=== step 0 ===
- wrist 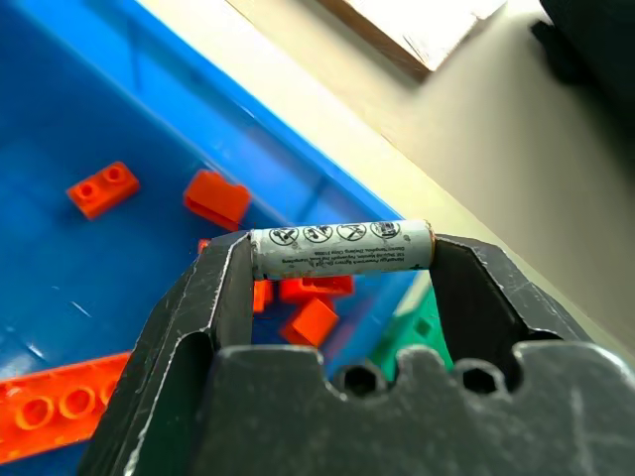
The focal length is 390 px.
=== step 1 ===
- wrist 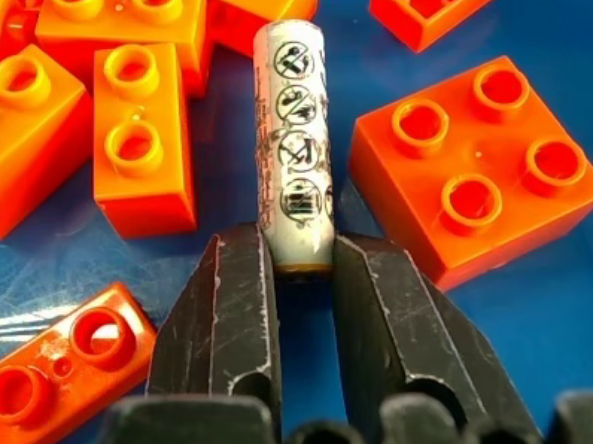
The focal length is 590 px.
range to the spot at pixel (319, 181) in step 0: 18.2 cm.
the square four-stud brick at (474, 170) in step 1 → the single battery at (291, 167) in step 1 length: 3.1 cm.
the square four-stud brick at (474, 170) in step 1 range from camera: 9.7 cm.
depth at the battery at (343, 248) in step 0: 10.5 cm.
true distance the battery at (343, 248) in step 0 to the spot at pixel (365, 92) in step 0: 20.7 cm.
